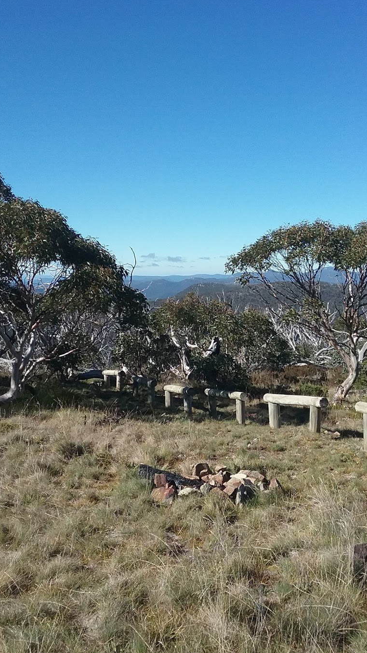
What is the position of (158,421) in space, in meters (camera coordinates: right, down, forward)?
(-0.54, 2.04, 9.80)

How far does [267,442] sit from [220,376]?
21.9 ft

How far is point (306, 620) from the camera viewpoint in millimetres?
3240

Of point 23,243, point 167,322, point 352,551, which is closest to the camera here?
point 352,551

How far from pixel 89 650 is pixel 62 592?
2.25ft

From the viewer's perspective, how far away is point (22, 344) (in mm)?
10954

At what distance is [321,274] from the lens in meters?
14.4

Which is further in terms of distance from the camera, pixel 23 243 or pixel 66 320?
pixel 66 320

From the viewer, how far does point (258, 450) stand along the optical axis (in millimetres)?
7899

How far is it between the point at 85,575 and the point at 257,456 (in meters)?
3.98

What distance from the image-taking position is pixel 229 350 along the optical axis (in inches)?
640

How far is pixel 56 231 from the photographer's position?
10.5m

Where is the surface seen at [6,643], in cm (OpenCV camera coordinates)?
(-117, 208, 301)

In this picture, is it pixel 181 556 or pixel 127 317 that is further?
pixel 127 317

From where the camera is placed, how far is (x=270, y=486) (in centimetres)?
563

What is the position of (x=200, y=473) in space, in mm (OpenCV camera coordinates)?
(230, 1983, 6215)

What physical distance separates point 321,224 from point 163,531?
11053 millimetres

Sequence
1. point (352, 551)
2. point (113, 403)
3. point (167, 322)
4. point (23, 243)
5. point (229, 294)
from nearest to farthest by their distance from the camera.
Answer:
point (352, 551), point (23, 243), point (113, 403), point (167, 322), point (229, 294)

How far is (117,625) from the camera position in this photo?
125 inches

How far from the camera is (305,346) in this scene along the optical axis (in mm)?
23134

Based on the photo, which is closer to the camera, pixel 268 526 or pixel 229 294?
pixel 268 526

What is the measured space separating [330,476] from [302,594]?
2919mm

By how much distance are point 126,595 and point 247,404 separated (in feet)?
33.9
